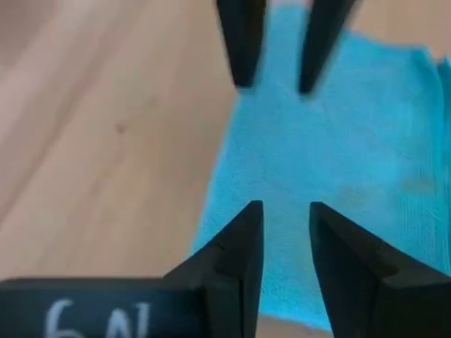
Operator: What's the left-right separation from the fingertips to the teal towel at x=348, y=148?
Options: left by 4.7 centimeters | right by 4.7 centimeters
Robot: right by 4.7 centimeters
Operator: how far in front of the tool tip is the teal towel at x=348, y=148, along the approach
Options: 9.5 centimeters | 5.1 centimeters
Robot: 9.5 centimeters
